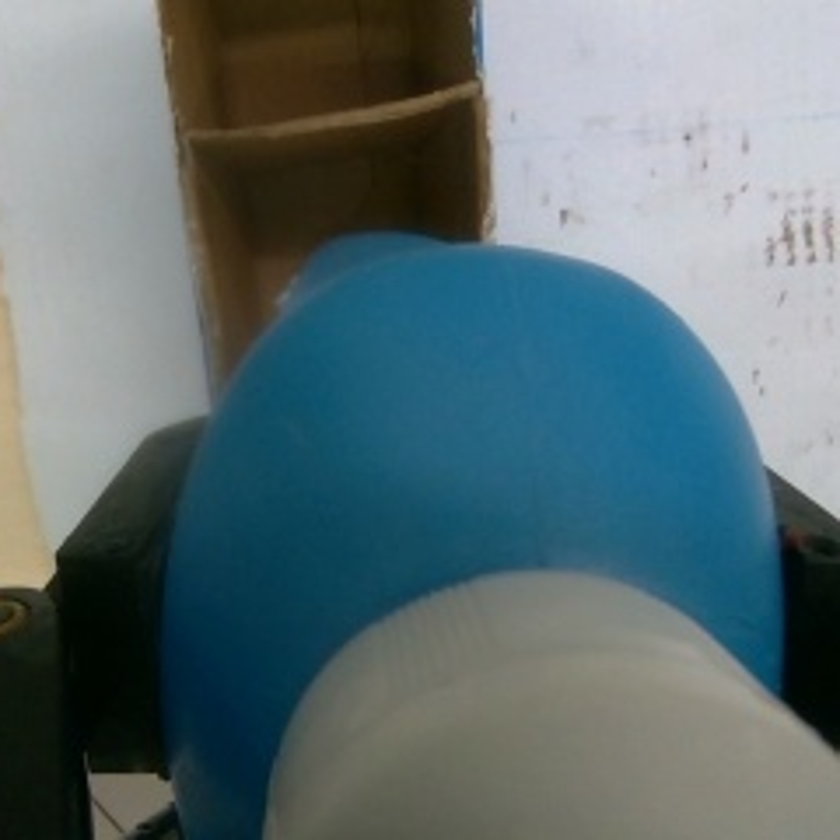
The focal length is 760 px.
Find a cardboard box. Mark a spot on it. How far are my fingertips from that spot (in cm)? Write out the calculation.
Where the fingertips would meet: pixel (421, 471), depth ≈ 11.4 cm
Cardboard box: pixel (323, 127), depth ≈ 24.4 cm
Forward = object depth - fingertip depth = 24.4 - 11.4 = 13.0 cm
Right of the fingertips ≈ -2.0 cm
Down from the fingertips ≈ -10.2 cm
Total distance = √(forward² + right² + down²) = √(13.0² + (-2.0)² + (-10.2)²) = 16.6 cm
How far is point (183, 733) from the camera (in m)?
0.08
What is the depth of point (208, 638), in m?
0.07
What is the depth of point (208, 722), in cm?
7.4
